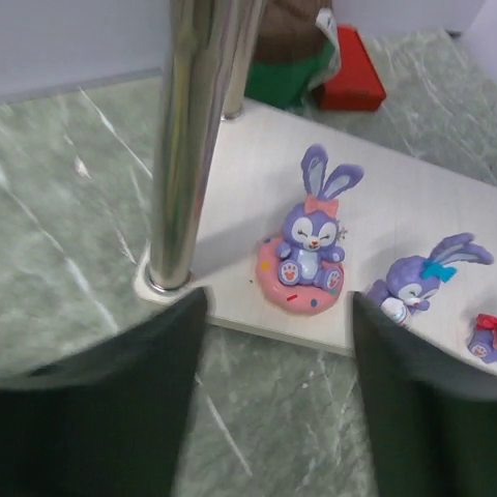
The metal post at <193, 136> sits 66 mm from the gripper's fingertips.
